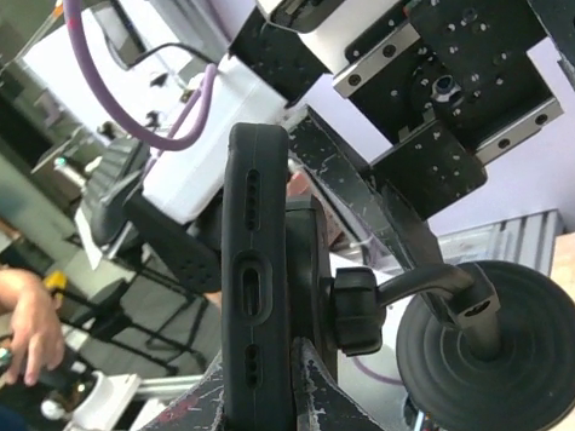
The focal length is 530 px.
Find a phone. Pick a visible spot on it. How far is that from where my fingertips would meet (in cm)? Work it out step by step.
Where the fingertips would meet: pixel (272, 351), depth ≈ 14.9 cm
Phone: pixel (258, 137), depth ≈ 11.1 cm
Forward = object depth − fingertip depth = 11.1 − 14.9 = -3.8 cm
Right of the fingertips ≈ -0.2 cm
Down from the fingertips ≈ -5.1 cm
Total distance = √(forward² + right² + down²) = √((-3.8)² + (-0.2)² + (-5.1)²) = 6.4 cm
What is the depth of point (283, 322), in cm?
10.0
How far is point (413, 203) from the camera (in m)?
0.29
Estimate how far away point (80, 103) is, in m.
3.21
